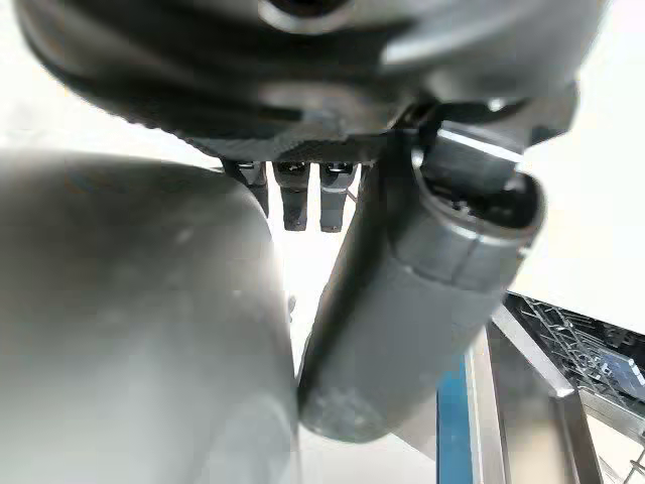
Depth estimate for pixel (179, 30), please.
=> About 1.6 in
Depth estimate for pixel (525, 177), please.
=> About 2.4 in
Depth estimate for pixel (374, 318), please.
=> About 2.6 in
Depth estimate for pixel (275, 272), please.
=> About 3.6 in
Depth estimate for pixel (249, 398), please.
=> About 2.7 in
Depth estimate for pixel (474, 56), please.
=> About 1.7 in
